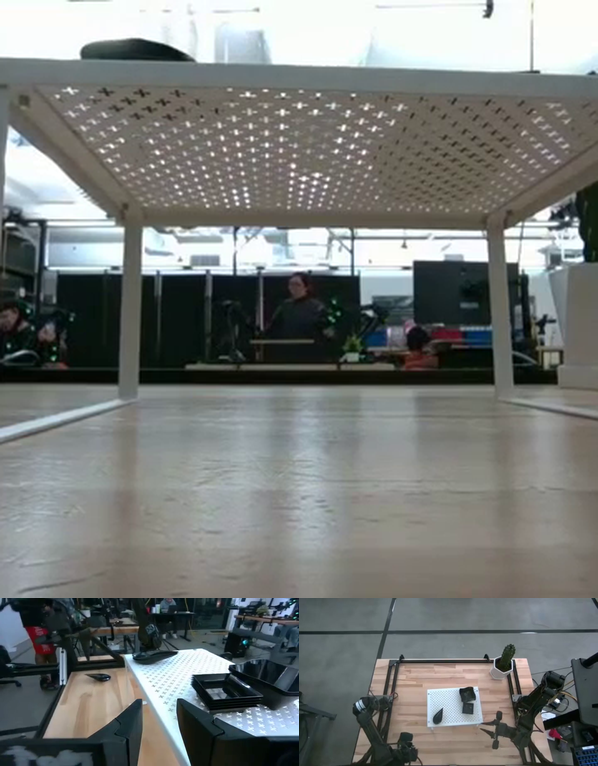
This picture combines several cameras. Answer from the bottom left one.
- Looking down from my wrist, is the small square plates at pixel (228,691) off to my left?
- No
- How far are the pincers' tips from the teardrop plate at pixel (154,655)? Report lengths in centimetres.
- 22.7 cm
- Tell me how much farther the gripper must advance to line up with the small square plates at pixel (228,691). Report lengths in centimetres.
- 10.2 cm
